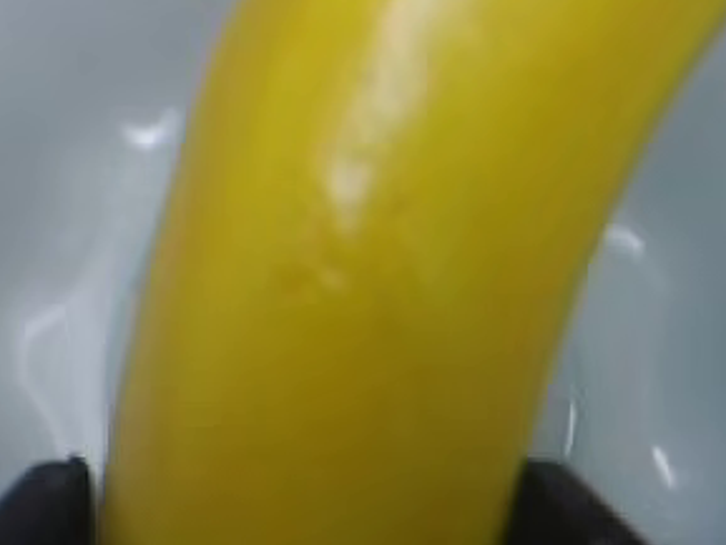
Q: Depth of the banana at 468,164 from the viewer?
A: Looks like 8.9 cm.
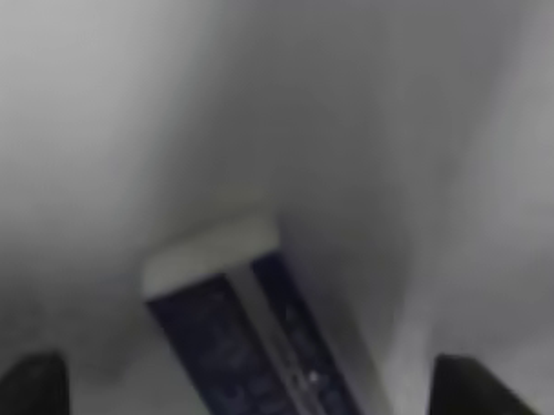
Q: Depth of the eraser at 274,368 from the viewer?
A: Looks like 12.4 cm.
